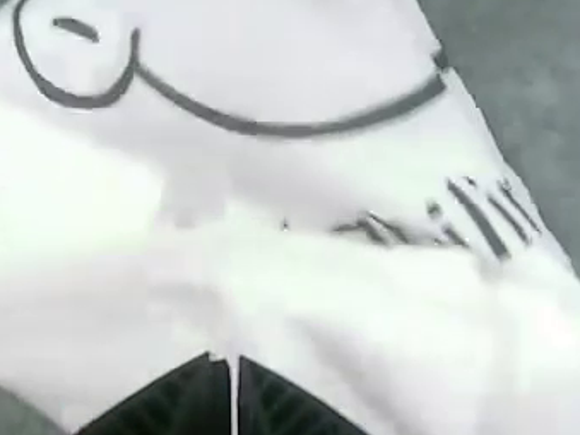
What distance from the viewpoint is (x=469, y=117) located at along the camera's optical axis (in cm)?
15.1

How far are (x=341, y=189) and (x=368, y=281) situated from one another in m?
0.019

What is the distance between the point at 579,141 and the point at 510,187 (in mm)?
37

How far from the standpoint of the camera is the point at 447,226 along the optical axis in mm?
149

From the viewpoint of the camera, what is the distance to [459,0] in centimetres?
17.1

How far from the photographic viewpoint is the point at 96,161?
0.156 m

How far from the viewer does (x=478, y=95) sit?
17.7 centimetres

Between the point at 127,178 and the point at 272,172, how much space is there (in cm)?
3.0

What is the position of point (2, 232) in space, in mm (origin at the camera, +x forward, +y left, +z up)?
(156, 58, -3)

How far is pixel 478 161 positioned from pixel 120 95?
6.9cm

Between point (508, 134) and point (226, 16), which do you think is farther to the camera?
point (508, 134)

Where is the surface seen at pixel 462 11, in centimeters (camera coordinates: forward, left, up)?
(17.2, -3.7, 4.4)

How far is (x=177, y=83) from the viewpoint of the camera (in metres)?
0.146

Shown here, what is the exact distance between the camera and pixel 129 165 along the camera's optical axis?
15.6 centimetres

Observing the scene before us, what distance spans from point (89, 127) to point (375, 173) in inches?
2.22

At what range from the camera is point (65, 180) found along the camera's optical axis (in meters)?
0.157

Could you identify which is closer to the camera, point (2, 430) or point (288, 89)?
point (288, 89)

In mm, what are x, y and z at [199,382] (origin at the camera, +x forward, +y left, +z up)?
(123, 15, -27)

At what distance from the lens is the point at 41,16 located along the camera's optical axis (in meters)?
0.149

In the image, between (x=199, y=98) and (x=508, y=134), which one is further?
(x=508, y=134)

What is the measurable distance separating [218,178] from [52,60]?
3.8cm
